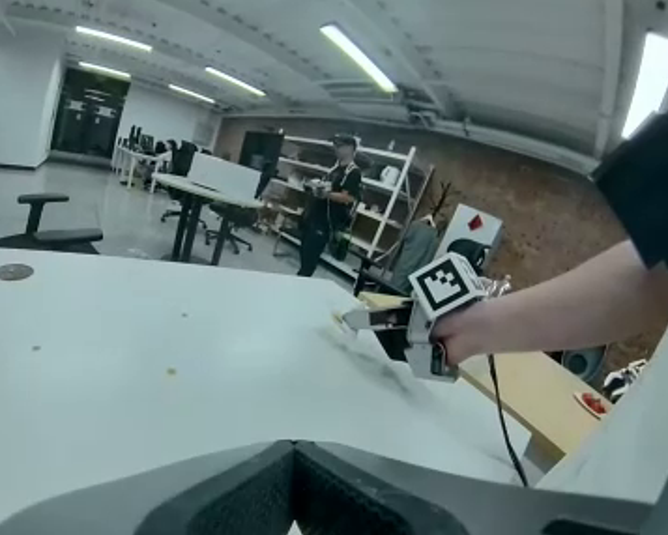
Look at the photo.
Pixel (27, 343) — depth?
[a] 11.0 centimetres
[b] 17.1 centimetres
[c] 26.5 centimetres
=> [b] 17.1 centimetres
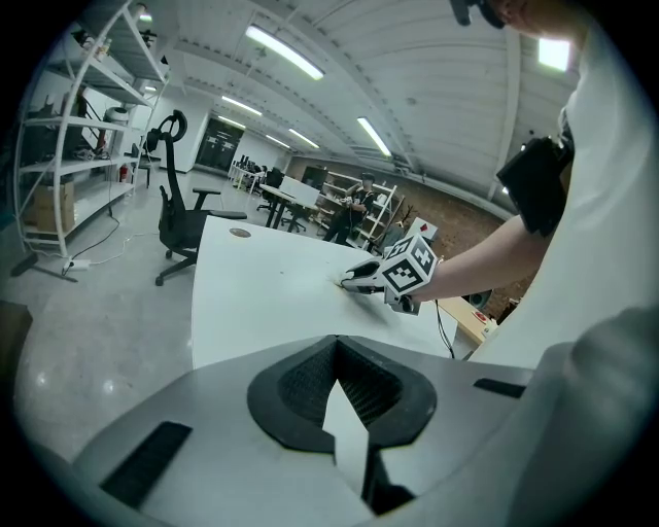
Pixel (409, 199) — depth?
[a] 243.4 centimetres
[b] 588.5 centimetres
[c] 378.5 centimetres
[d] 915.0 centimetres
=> [c] 378.5 centimetres
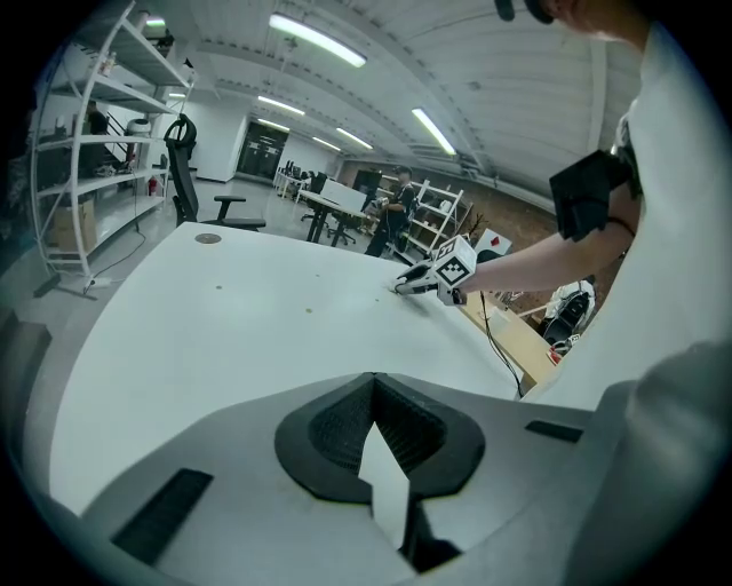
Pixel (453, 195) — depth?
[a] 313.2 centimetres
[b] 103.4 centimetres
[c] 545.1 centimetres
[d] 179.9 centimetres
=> [a] 313.2 centimetres
